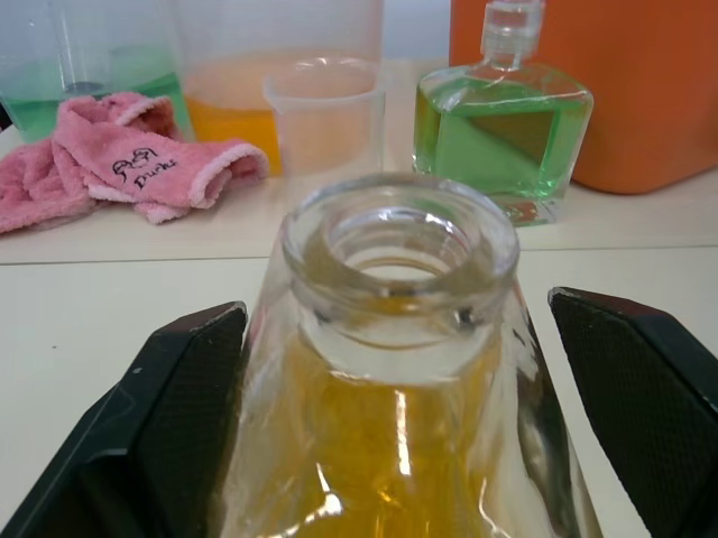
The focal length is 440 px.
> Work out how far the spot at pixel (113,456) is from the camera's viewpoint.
5.0 cm
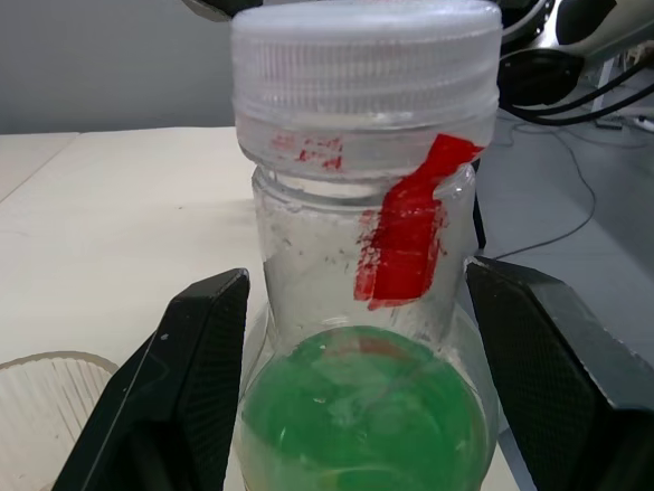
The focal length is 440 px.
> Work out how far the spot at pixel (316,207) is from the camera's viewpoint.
6.6 cm
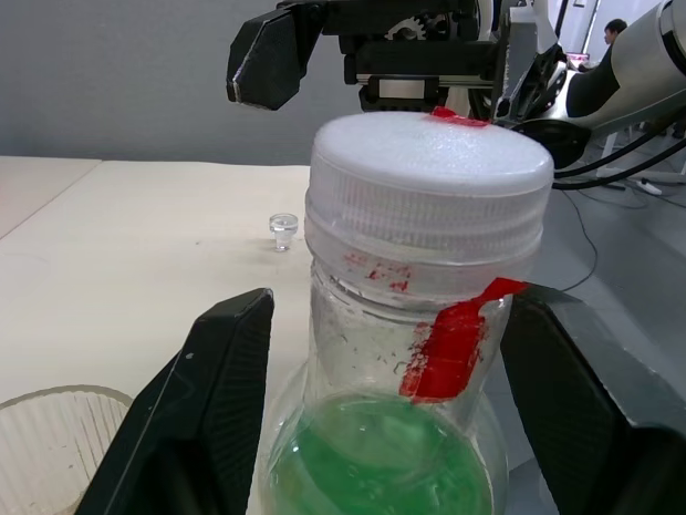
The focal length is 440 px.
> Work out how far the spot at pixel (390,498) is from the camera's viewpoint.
8.8 cm
